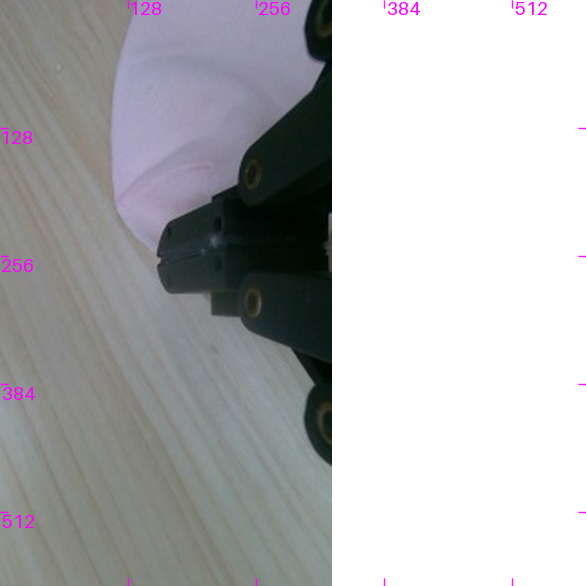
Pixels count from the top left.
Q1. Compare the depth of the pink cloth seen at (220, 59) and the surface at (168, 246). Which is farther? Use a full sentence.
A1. Of the pink cloth seen at (220, 59) and the surface at (168, 246), the one farther from the camera is the pink cloth seen at (220, 59).

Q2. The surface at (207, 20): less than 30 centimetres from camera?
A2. Yes.

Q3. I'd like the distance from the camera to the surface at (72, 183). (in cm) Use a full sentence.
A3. In camera coordinates, the surface at (72, 183) has a depth of 14.0 centimetres.

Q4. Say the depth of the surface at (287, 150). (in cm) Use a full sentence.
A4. Relative to the camera, the surface at (287, 150) sits at a depth of 6.2 centimetres.

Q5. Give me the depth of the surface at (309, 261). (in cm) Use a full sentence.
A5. The distance from the camera to the surface at (309, 261) is 8.0 centimetres.

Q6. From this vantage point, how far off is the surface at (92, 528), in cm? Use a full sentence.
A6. Relative to the camera, the surface at (92, 528) sits at a depth of 12.0 centimetres.

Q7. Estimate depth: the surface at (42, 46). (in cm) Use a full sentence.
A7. From the lens, the surface at (42, 46) is about 15.3 centimetres away.

